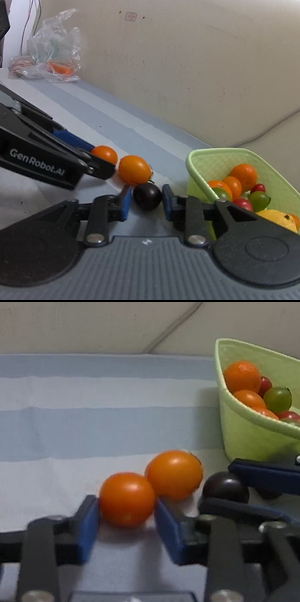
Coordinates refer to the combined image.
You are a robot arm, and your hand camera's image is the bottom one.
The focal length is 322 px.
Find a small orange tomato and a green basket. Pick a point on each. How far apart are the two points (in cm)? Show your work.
Small orange tomato: pixel (127, 500), depth ~ 15.2 cm
Green basket: pixel (245, 434), depth ~ 20.5 cm
Gap in the image plane ~ 8.3 cm
Depth gap = 20.5 - 15.2 = 5.3 cm
Total distance = sqrt(gap in the image plane**2 + depth gap**2) = sqrt(8.3**2 + 5.3**2) = 9.8 cm
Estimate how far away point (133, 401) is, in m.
0.283
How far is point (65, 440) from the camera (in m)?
0.217
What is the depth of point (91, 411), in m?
0.255
